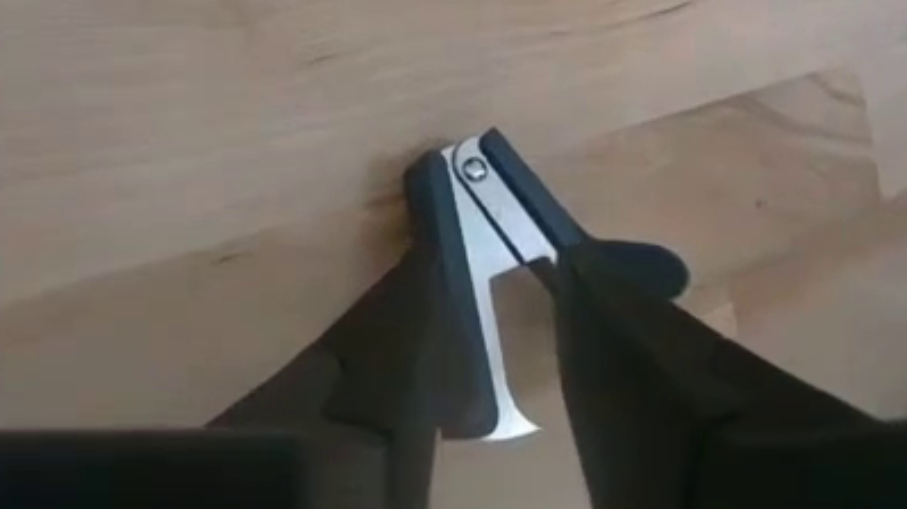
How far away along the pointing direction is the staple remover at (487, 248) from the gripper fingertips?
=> Roughly 2.9 centimetres ahead of the tips.
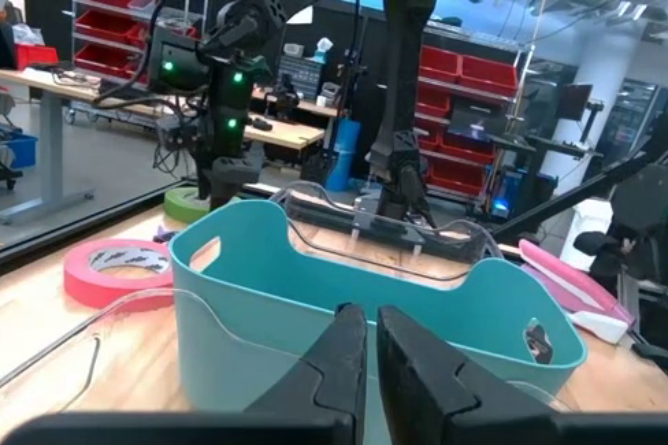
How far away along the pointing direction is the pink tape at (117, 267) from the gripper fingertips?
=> Roughly 32.9 centimetres ahead of the tips.
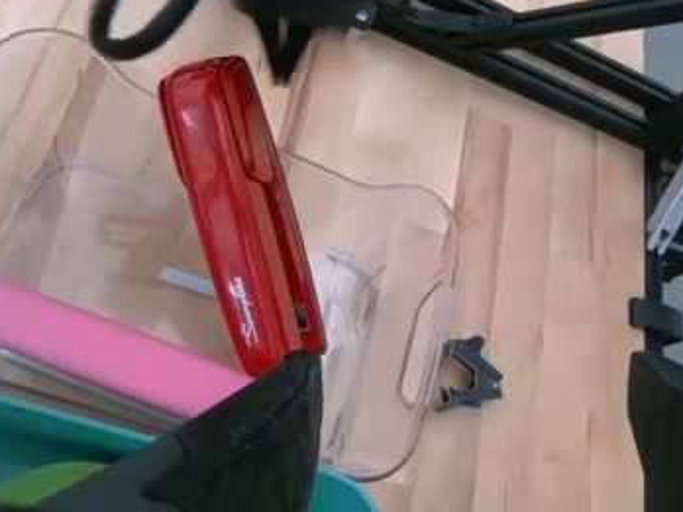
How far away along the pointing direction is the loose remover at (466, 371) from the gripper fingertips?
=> Roughly 30.8 centimetres ahead of the tips.
